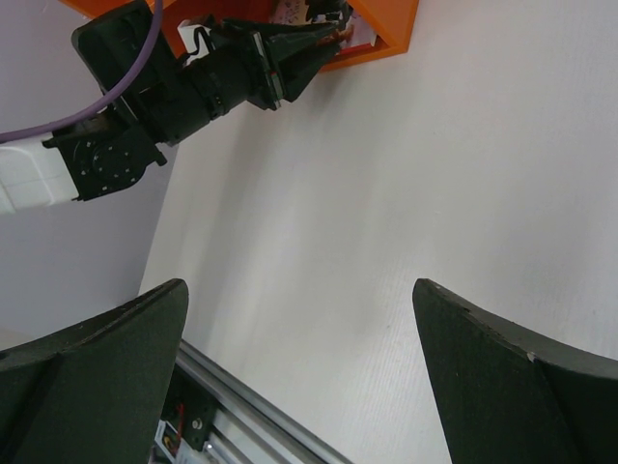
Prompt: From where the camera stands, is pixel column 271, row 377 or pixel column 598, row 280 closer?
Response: Pixel column 598, row 280.

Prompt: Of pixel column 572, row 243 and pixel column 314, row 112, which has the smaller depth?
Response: Pixel column 572, row 243.

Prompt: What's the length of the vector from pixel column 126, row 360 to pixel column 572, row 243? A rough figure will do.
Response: 283 millimetres.

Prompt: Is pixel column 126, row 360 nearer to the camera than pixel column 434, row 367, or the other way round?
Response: Pixel column 126, row 360.

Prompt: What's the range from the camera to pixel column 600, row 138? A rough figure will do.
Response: 261 millimetres.

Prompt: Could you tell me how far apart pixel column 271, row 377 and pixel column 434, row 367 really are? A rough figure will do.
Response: 337 millimetres.

